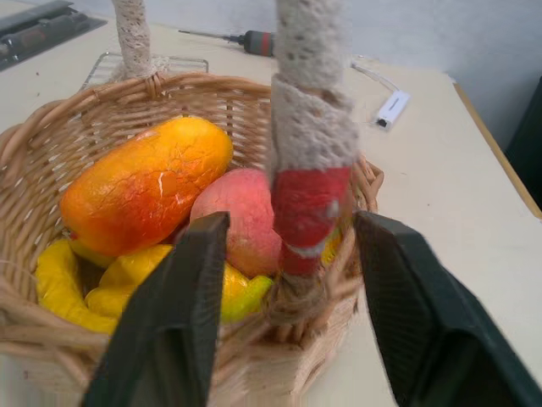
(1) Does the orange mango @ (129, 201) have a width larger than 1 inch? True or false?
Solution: True
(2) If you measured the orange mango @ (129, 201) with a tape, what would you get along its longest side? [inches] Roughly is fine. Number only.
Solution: 4
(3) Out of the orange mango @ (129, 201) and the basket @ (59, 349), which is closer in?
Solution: basket
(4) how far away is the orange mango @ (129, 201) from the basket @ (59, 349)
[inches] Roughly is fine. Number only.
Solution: 4
